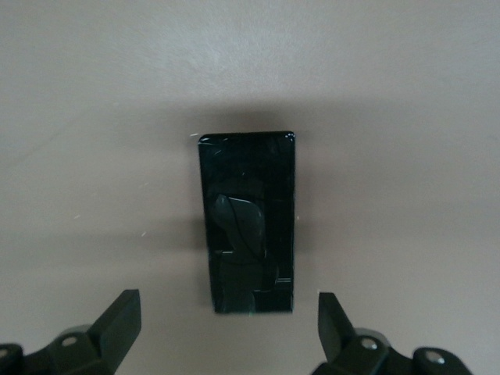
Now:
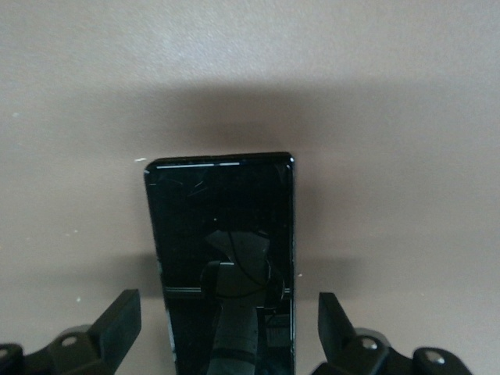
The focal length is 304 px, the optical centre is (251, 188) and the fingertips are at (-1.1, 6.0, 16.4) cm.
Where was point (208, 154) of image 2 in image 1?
[239, 132]
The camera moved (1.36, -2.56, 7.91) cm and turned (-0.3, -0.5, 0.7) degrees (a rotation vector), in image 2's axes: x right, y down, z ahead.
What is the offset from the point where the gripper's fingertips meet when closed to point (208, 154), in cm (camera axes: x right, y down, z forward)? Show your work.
Match in image 1: (239, 132)
Lens distortion: small
With the camera's turn undone = (239, 132) rotated by (0.3, 0.5, -0.7) degrees = (241, 131)
Disparity in x = 241 − 208 = 33 px
Pixels from centre = 241 − 251 = -10 px
Depth = (focal length × move right − pixels from centre × move ahead) ÷ disparity = (304 × 1.36 − (-10) × 7.91) ÷ 33 = (413.44 − (-79.1)) ÷ 33 = 492.54 ÷ 33 = 14.9 cm
Right of the camera = (x − centre x) × depth ÷ focal length = (208 − 251) × 14.9 ÷ 304 = -2.1 cm
Down from the camera = (y − centre y) × depth ÷ focal length = (154 − 188) × 14.9 ÷ 304 = -1.7 cm
Offset = (right, down, depth) − fingertips = (-2.1, -1.7, 14.9) − (-1.1, 6.0, 16.4) = (-1.0, -7.7, -1.5) cm
Between the fingers? no
